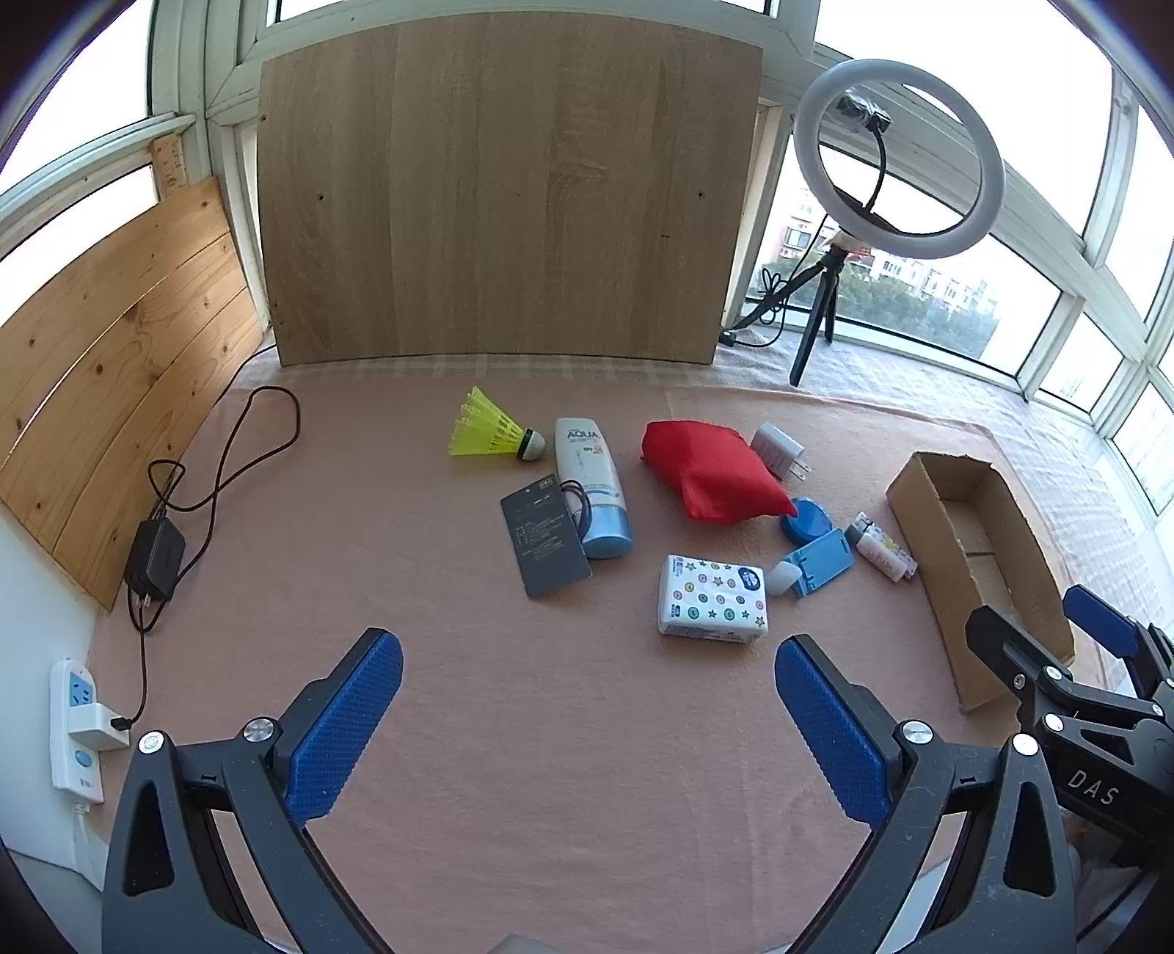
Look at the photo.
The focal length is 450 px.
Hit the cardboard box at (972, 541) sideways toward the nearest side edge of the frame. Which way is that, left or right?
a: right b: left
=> a
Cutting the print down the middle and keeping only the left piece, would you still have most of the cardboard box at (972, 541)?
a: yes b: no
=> b
